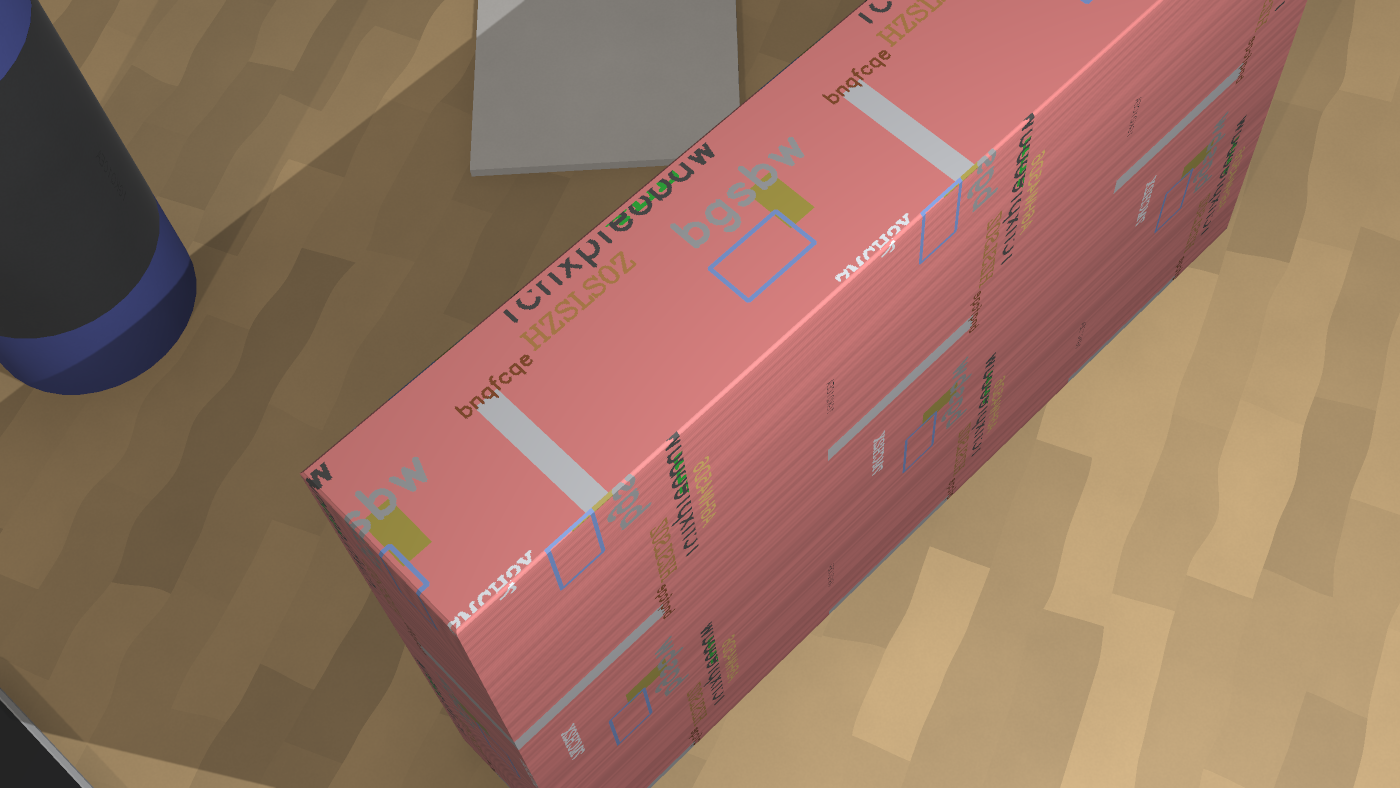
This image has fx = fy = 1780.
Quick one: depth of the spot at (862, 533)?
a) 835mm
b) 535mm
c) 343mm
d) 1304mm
b

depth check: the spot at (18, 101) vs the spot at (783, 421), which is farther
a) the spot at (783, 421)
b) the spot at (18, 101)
b

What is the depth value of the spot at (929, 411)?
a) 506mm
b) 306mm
a

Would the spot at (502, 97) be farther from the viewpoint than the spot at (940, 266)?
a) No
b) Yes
b

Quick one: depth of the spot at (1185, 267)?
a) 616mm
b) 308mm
a

